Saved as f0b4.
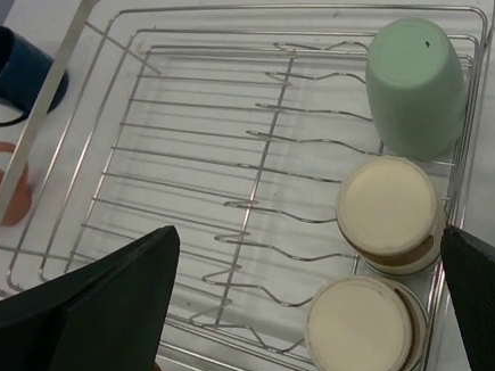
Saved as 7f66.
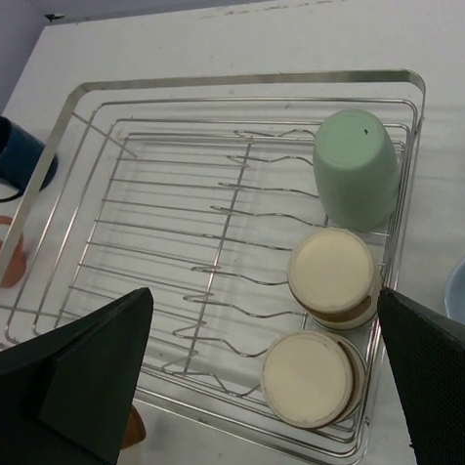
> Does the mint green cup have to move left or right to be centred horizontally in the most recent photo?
Left
